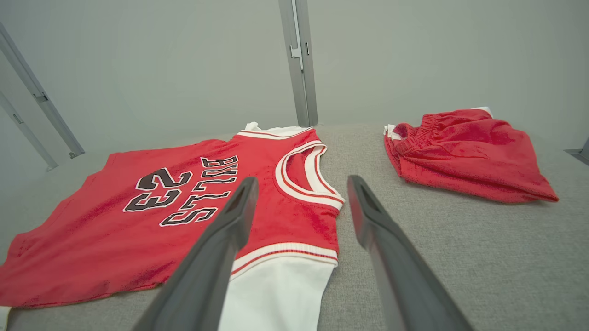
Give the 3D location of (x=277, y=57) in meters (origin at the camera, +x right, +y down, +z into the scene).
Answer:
(-0.049, -0.340, 0.609)

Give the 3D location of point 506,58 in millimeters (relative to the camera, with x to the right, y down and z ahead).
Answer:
(574, -339, 587)

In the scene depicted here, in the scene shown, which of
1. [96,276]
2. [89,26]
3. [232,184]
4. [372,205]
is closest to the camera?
[372,205]

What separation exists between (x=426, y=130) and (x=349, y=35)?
0.440m

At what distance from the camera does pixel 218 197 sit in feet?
0.902

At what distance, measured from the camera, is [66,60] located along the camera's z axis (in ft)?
2.106

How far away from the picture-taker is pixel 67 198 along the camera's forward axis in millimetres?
319

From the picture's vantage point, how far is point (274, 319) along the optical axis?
16.1cm

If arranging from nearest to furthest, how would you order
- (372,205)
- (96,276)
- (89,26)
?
(372,205)
(96,276)
(89,26)

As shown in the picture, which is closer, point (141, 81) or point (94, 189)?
point (94, 189)

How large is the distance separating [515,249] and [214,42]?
712 millimetres

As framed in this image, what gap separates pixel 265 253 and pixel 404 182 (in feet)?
0.590

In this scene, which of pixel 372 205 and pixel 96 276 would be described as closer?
pixel 372 205

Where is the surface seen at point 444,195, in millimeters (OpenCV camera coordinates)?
(161, 13, 242)

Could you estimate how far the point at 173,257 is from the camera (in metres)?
0.206

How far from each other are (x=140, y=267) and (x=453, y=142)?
356 millimetres

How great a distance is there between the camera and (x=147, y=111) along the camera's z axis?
71.5 cm

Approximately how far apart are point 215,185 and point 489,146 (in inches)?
13.30

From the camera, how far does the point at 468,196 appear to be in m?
0.236

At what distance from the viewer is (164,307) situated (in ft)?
0.187

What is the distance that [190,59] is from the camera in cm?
61.7

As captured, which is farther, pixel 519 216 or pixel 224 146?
pixel 224 146

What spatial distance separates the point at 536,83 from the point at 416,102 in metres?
0.328
